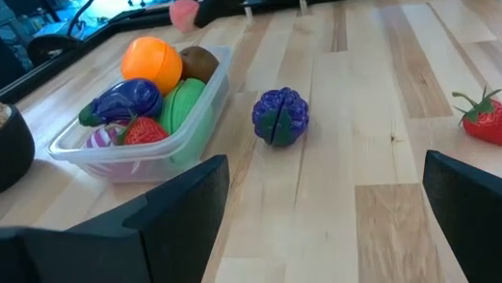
How wide does the orange ball at (151, 59) measure? I'd estimate 0.051m.
Find the real distance, not the image one, between the orange ball at (151, 59) and the tupperware at (145, 162). 0.092m
From this vantage point, how far off is the orange ball at (151, 59)? Roughly 0.278m.
